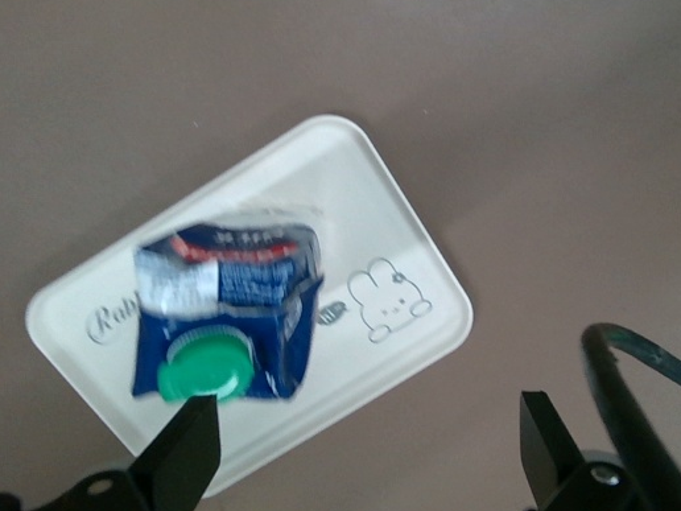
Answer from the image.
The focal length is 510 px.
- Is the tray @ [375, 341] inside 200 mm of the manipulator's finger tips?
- nope
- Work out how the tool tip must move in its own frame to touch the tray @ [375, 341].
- 10 mm left, 75 mm down, 254 mm forward
